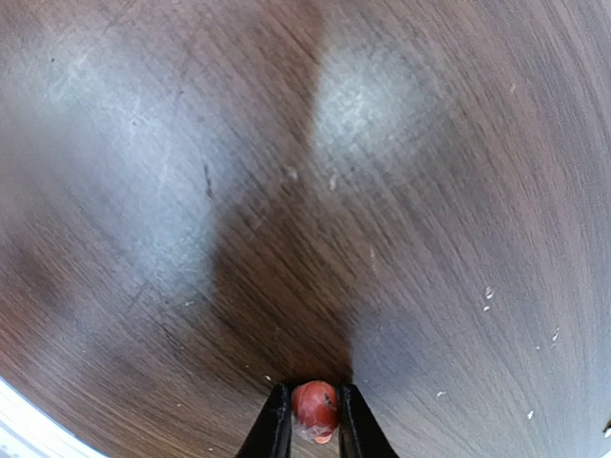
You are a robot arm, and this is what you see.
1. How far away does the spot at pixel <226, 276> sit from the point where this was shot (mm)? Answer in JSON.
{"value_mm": 72}
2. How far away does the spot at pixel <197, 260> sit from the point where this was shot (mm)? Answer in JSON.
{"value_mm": 70}
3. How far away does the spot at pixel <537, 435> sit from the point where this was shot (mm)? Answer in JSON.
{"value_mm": 135}
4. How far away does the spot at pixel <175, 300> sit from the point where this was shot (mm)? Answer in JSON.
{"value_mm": 74}
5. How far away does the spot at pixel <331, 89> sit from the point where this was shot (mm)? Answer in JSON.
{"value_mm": 57}
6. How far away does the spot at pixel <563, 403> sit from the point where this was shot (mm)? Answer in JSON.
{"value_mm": 122}
